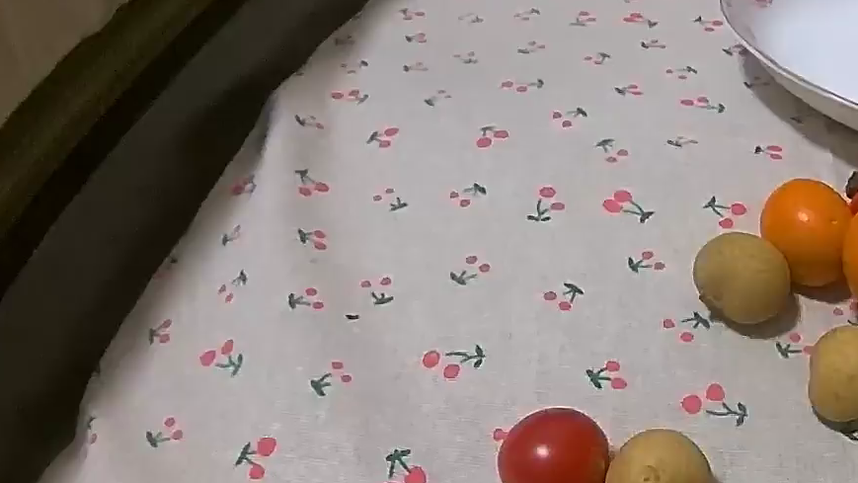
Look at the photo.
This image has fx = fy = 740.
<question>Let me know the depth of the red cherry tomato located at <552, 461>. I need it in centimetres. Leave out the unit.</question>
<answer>18.6</answer>
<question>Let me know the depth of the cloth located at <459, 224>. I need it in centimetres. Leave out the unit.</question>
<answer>27.1</answer>
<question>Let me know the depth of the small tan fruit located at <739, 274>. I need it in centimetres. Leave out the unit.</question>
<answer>21.9</answer>
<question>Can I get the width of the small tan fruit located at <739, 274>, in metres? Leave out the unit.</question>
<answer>0.031</answer>
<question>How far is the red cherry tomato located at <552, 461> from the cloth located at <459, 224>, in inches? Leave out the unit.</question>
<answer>4.6</answer>
